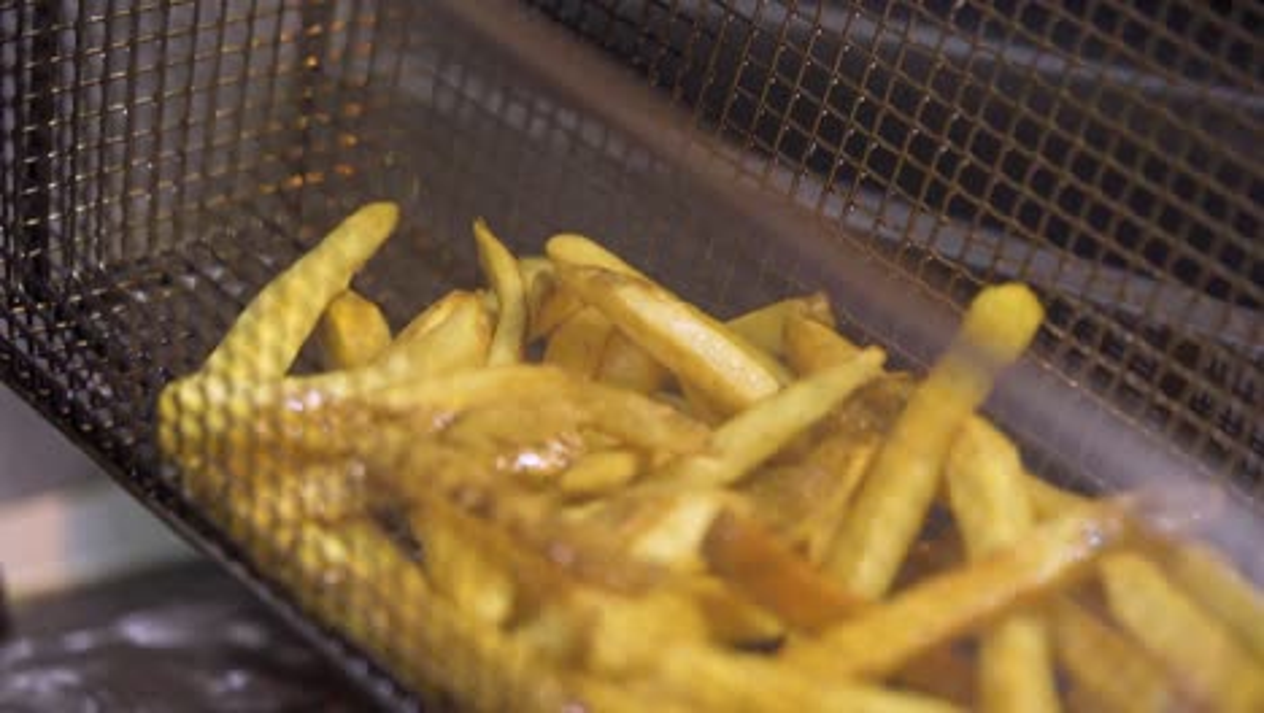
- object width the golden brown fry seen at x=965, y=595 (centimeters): 1.1
